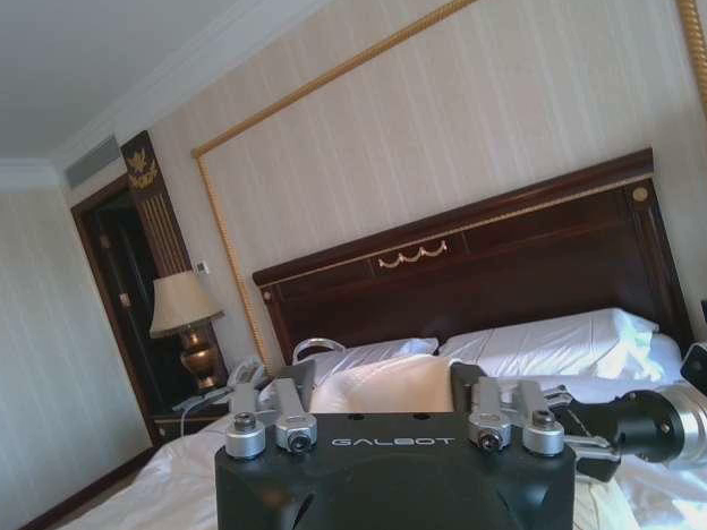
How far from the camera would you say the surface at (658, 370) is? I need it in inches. ~49.0 inches
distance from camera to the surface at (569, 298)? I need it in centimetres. ~175.0 centimetres
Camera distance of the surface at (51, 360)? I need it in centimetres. ~317.7 centimetres
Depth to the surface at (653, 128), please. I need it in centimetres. ~154.2 centimetres
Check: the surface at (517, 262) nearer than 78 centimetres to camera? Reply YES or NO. NO
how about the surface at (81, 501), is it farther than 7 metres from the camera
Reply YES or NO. NO
